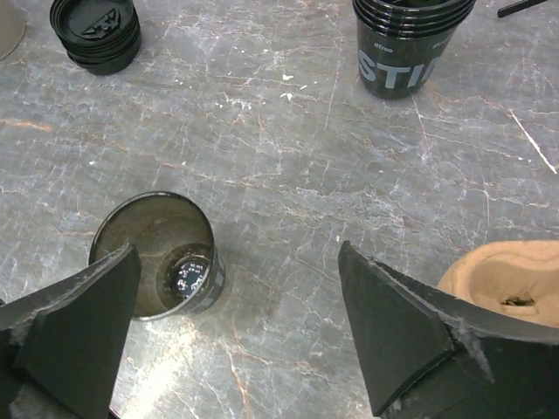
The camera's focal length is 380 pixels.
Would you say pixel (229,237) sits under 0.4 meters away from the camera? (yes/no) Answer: Yes.
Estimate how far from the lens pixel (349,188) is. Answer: Looks like 0.348 meters.
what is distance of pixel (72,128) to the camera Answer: Close to 0.410 meters.
